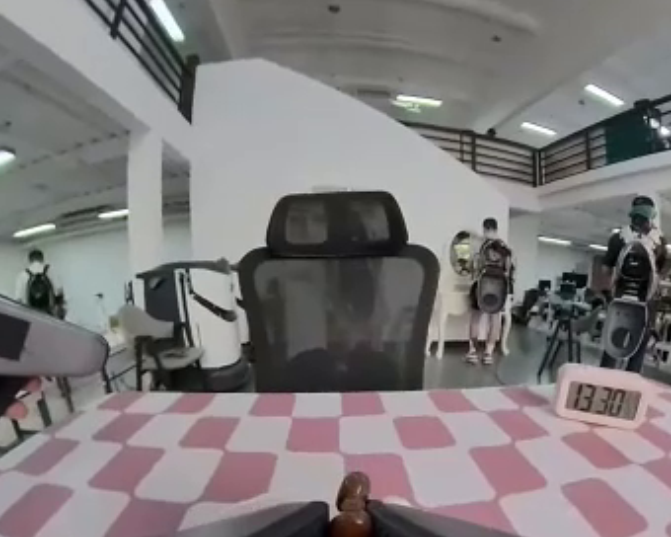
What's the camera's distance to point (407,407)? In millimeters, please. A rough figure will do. About 404 millimeters.
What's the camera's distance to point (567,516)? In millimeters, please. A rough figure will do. About 161 millimeters.
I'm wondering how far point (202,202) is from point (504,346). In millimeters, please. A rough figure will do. Looks like 4429 millimeters.
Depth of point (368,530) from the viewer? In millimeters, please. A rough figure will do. 69 millimeters or so.
